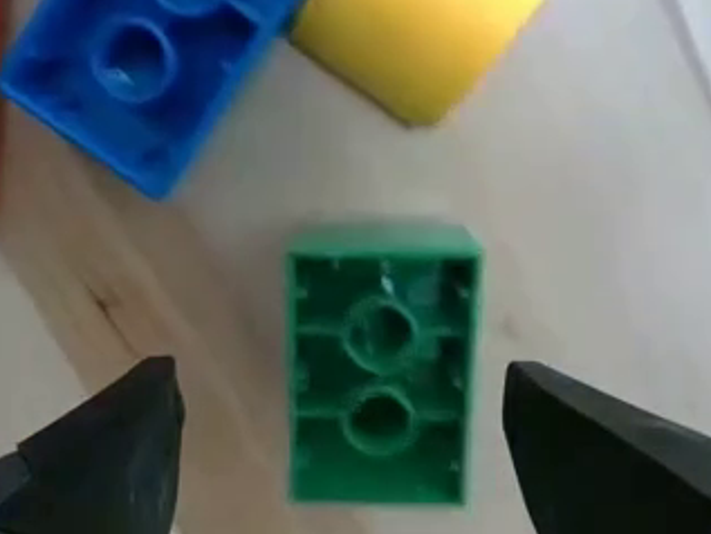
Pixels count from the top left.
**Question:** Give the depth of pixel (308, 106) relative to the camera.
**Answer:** 0.132 m.

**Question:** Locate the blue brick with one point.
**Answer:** (194, 12)

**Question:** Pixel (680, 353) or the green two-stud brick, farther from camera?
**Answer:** Pixel (680, 353).

